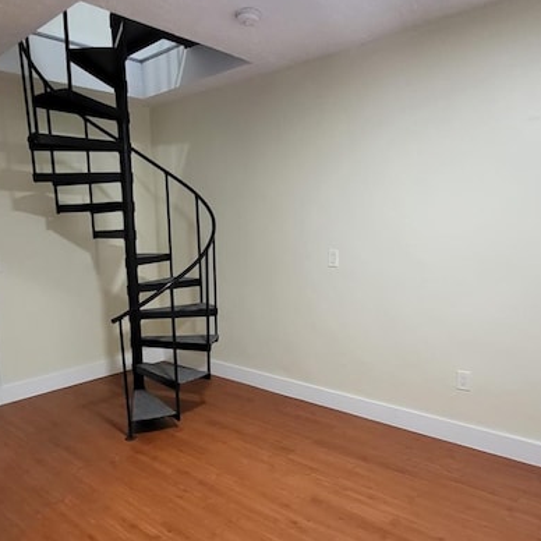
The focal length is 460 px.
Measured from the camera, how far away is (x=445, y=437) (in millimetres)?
3009

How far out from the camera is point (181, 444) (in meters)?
2.89

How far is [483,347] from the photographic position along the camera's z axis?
286 cm

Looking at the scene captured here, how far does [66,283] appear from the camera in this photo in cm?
389

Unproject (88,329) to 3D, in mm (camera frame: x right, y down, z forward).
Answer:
(-1701, 558, 4062)

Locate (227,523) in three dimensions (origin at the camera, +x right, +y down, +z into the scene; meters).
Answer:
(-0.21, 1.22, 2.09)

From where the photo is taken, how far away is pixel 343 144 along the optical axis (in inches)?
131

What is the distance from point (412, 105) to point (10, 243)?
122 inches

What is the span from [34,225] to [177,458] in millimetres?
2290

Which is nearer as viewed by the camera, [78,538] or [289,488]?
[78,538]

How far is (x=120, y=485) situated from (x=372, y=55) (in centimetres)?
307

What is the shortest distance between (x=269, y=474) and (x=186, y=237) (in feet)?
8.05

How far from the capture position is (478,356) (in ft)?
9.43

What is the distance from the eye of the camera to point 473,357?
9.50ft

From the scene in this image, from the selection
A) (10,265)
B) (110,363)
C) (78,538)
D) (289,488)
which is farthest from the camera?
(110,363)

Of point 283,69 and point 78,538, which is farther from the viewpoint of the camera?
point 283,69

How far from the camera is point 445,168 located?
9.61ft

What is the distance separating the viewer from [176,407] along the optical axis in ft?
10.7

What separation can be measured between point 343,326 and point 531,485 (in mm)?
1464

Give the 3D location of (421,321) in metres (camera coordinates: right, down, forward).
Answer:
(0.97, 0.35, 3.07)

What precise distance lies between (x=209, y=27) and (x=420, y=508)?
284 cm

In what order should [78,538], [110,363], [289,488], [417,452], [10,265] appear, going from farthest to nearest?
[110,363], [10,265], [417,452], [289,488], [78,538]
